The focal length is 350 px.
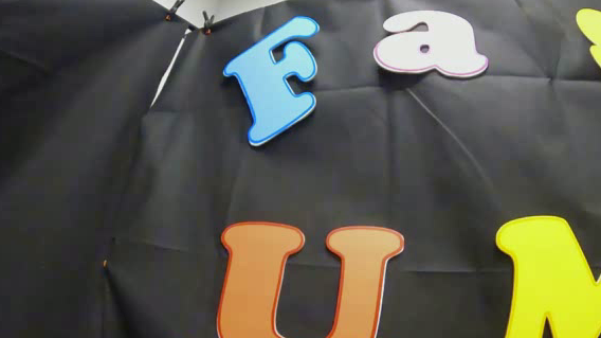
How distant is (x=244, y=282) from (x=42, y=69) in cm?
68.7

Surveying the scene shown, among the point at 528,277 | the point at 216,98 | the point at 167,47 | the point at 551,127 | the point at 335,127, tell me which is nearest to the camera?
the point at 528,277

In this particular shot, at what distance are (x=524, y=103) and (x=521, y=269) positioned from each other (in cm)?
30.4

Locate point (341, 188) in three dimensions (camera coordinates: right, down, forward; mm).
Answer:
(67, 35, 544)

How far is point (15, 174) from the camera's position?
0.493 meters

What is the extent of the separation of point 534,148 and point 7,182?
0.939 m

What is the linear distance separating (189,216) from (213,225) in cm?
5.5

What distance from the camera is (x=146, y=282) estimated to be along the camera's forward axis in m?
0.539

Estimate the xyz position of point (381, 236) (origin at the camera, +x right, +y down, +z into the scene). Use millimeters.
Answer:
(121, 111, 477)

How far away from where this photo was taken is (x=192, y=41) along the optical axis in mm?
902

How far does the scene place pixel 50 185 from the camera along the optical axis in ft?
1.798

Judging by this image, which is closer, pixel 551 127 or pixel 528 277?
pixel 528 277

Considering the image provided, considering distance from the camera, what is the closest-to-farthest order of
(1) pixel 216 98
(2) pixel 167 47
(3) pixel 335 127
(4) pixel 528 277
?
(4) pixel 528 277 → (3) pixel 335 127 → (1) pixel 216 98 → (2) pixel 167 47

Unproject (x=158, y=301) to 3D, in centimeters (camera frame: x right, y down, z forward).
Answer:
(-25.3, 26.3, 51.5)

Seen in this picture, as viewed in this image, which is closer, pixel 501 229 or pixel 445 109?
pixel 501 229

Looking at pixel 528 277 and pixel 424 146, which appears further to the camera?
pixel 424 146

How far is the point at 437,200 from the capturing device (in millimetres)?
470

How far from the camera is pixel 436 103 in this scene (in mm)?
535

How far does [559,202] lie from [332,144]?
1.291 ft

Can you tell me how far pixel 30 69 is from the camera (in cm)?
53.7

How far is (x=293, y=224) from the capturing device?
0.540 meters

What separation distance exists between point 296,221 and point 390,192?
0.528 ft

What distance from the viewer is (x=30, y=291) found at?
444 mm
